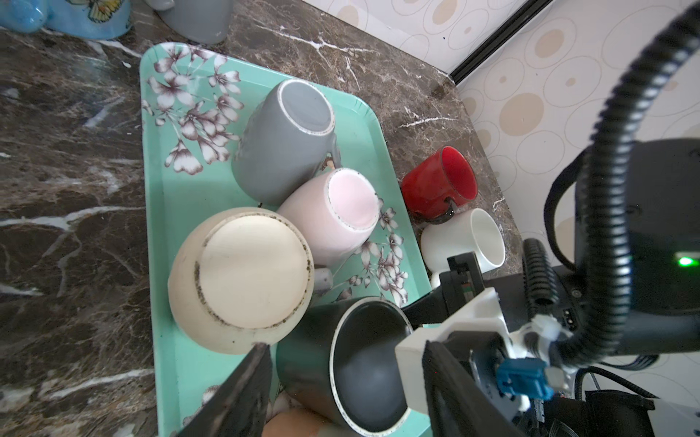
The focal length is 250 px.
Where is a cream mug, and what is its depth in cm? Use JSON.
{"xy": [242, 276], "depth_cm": 14.0}
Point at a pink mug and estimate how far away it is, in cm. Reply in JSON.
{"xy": [341, 212], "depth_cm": 18.4}
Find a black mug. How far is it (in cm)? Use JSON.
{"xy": [362, 362], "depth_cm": 16.2}
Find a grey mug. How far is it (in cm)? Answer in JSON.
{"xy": [279, 150], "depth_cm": 20.4}
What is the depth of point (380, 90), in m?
0.483
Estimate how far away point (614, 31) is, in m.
0.527
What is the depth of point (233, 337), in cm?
13.1
